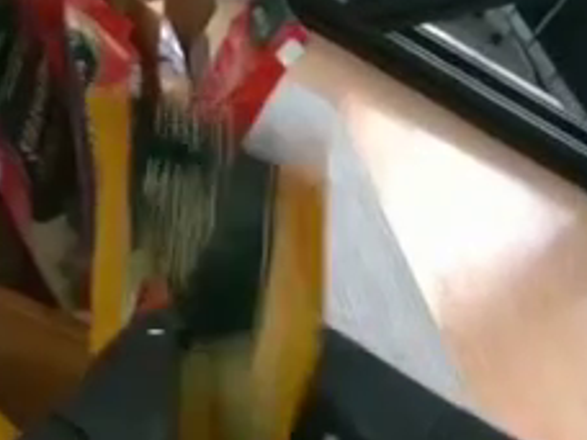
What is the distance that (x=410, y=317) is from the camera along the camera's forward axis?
1.052 feet

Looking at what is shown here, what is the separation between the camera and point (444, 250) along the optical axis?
38.1cm

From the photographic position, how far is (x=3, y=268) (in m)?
0.128

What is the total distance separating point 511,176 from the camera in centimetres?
50.6

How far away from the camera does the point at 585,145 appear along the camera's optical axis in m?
0.573

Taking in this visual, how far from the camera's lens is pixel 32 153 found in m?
0.132

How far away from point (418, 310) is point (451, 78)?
25.0 centimetres

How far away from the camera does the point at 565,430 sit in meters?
0.324

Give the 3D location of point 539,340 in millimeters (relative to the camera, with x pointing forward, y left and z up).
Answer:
(368, -98, -49)

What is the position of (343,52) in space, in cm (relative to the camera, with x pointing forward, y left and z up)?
(51.5, -2.8, 10.1)

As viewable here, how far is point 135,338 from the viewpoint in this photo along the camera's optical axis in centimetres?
9.2

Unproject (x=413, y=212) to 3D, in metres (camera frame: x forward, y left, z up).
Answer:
(0.394, -0.052, 0.004)

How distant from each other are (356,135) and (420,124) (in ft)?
0.241

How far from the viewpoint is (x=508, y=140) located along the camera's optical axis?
0.558m

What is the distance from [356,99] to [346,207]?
0.399ft
